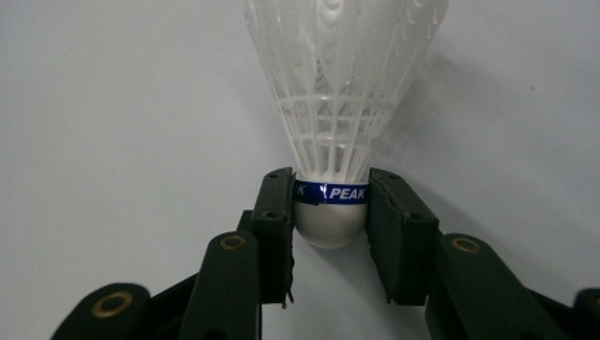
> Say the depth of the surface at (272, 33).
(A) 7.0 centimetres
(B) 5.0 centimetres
(A) 7.0 centimetres
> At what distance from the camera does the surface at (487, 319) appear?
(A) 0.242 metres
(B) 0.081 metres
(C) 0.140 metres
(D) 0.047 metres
(D) 0.047 metres
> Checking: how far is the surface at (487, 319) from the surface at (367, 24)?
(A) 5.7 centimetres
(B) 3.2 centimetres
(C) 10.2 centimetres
(A) 5.7 centimetres
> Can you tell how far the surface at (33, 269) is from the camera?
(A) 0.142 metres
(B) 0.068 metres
(A) 0.142 metres
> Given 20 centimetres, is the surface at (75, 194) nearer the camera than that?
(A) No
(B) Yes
(B) Yes
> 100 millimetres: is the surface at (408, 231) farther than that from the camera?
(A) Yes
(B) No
(B) No
